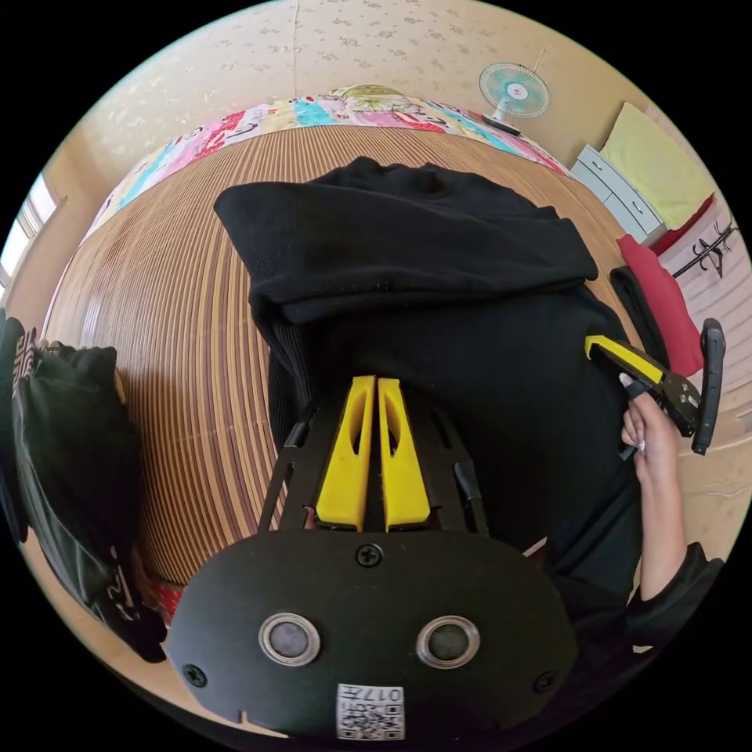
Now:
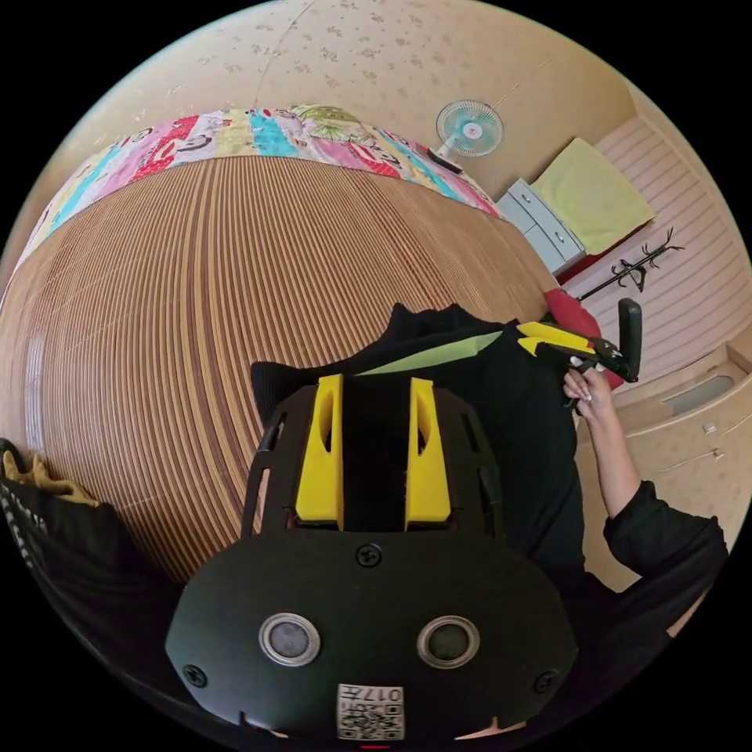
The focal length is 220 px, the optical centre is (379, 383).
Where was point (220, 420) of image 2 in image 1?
[225, 280]
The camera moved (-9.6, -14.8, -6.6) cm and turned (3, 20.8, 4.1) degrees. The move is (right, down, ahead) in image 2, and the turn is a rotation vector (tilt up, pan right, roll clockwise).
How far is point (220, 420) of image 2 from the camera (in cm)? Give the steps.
Same point in image 1: (225, 280)
Lens distortion: too large to triangulate
Estimated depth ≈ 21.1 cm
